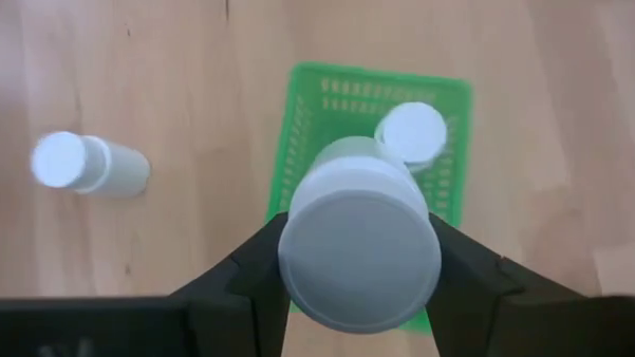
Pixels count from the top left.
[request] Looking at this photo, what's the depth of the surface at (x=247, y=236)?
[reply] 0.27 meters
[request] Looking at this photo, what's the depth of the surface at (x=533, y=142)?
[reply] 0.26 meters
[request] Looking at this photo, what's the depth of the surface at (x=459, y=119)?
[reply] 0.22 meters
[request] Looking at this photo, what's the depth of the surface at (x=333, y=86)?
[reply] 0.24 meters
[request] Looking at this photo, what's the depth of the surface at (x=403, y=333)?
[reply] 0.25 meters
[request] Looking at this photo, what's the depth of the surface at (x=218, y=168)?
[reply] 0.27 meters
